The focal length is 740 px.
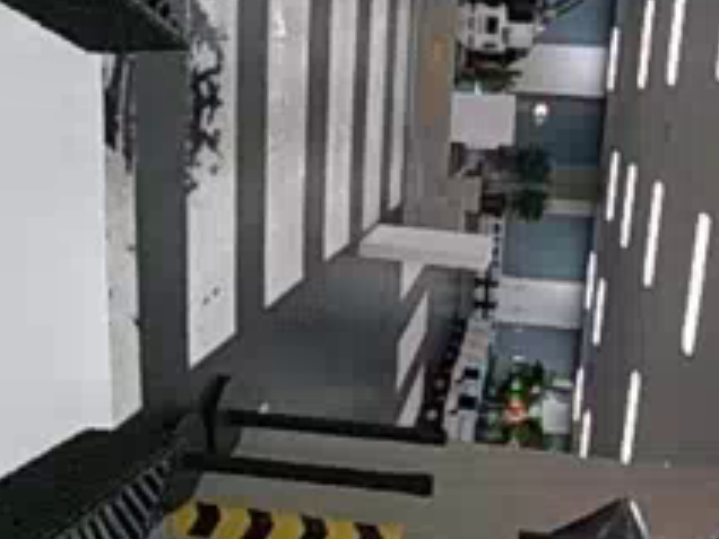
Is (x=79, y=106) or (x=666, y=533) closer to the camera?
(x=79, y=106)

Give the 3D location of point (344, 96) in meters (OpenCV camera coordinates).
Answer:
(-0.076, -1.008, 4.282)

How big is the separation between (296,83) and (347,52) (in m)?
0.94

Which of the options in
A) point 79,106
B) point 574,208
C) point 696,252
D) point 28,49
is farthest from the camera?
point 574,208

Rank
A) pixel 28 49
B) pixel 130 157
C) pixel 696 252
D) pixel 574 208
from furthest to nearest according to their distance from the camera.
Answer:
1. pixel 574 208
2. pixel 696 252
3. pixel 130 157
4. pixel 28 49

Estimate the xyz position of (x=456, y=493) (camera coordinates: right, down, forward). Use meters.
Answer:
(0.372, 0.843, 2.779)

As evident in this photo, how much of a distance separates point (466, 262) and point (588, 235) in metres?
9.30

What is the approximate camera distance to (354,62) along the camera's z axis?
14.535ft

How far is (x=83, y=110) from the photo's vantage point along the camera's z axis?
639 mm

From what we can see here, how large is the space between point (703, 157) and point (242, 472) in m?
5.32

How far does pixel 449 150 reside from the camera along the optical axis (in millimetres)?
8506

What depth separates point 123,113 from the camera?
2086 millimetres

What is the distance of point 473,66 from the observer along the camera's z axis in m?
9.68

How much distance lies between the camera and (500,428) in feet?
34.55

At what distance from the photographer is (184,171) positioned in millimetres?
2474

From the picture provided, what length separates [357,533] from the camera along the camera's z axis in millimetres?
2509

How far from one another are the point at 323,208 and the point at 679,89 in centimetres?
520.6

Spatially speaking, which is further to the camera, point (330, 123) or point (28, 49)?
point (330, 123)

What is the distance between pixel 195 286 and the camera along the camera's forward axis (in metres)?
2.64

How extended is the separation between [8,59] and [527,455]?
9.363 ft

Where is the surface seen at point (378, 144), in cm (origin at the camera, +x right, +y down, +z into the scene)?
(14.9, -90.5, 528.3)

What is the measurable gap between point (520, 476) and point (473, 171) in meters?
7.54

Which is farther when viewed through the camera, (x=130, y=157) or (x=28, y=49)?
(x=130, y=157)
